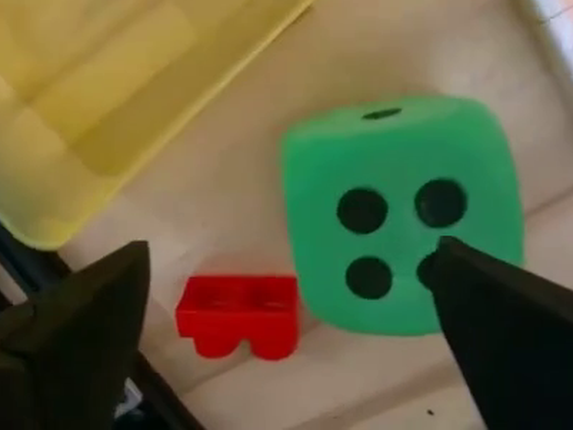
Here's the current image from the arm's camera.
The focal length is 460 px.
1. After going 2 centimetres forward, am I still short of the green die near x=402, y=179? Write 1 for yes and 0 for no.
1
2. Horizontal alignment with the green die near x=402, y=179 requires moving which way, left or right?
right
